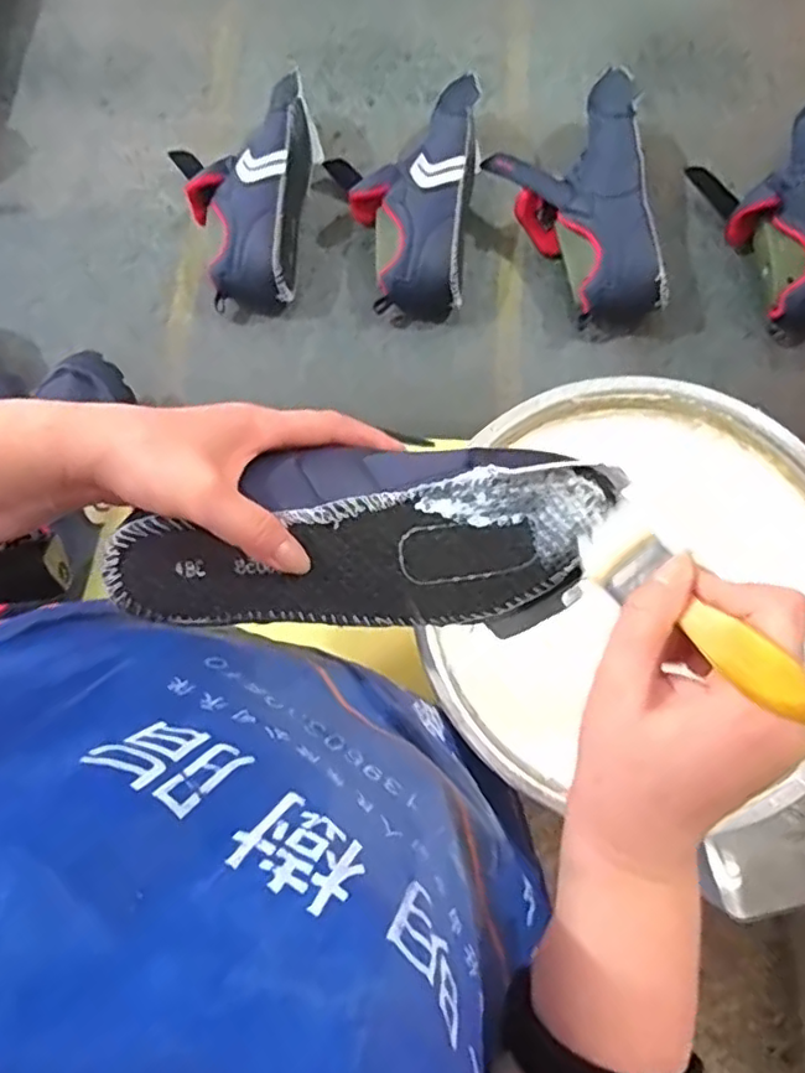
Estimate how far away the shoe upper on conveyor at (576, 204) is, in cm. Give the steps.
Endpoints: (507, 154), (620, 326)
Real size ~ 21.4 cm
Size in pixels = sqrt((620 - 507)**2 + (326 - 154)**2) = 206 px
Focal length ~ 700 px
Distance from the camera = focal length * real size / size in pixels = 700 * 21.4 / 206 = 72.7 cm
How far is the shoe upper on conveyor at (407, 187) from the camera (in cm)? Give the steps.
Endpoints: (467, 73), (435, 323)
Real size ~ 26.6 cm
Size in pixels = sqrt((467 - 435)**2 + (323 - 73)**2) = 252 px
Distance from the camera = focal length * real size / size in pixels = 700 * 26.6 / 252 = 73.9 cm
